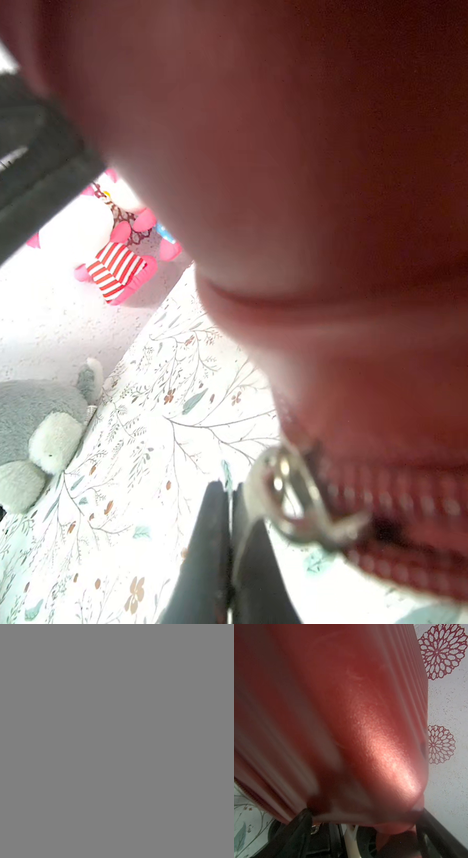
Determine whether the shell at pixel column 350, row 715 is within 3.9 cm of the end-effector fingertips. -> no
